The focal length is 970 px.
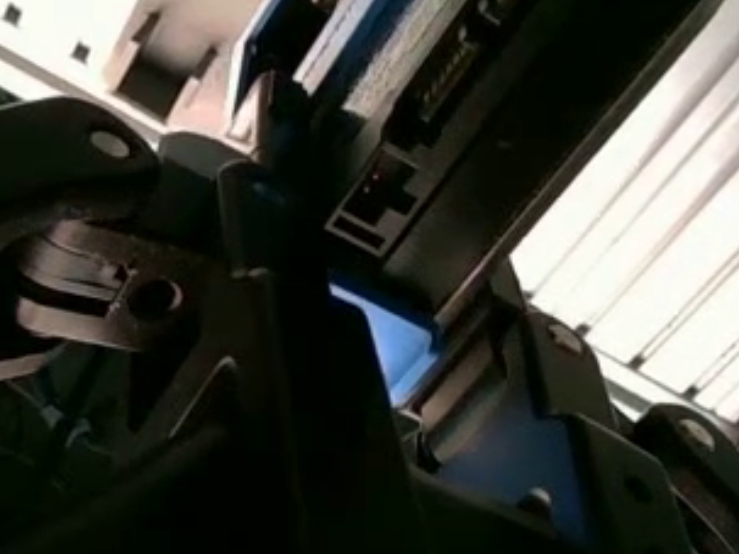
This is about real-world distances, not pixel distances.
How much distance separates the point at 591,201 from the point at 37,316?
17.38 inches

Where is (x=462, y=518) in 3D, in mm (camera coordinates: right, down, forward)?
(8, 22, 91)

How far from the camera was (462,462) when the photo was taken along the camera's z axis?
122 millimetres

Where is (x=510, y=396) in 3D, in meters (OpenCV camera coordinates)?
(0.017, 0.015, 0.121)

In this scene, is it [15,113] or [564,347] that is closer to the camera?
[15,113]

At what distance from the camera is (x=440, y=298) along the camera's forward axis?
133 mm

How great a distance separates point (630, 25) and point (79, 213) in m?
0.066

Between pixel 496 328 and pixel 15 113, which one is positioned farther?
pixel 496 328

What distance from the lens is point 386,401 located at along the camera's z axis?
0.304 feet

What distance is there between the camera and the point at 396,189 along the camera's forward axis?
0.125 m

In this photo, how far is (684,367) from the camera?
57.1 centimetres

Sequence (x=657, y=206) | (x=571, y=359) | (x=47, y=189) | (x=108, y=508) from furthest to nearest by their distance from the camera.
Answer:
1. (x=657, y=206)
2. (x=571, y=359)
3. (x=47, y=189)
4. (x=108, y=508)

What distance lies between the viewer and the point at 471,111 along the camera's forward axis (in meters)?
0.119

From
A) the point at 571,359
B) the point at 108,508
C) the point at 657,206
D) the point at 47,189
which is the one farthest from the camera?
the point at 657,206

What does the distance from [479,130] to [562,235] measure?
0.417 meters

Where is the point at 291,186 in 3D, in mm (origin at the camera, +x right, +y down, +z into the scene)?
(-11, -13, 134)

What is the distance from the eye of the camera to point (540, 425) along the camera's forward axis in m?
0.112

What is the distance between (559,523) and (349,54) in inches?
3.06

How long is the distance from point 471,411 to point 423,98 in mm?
40

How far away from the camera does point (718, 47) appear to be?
47.2 centimetres

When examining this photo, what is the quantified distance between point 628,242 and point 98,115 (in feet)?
1.481

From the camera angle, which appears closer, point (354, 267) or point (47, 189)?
point (47, 189)

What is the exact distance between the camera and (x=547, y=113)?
0.391 feet
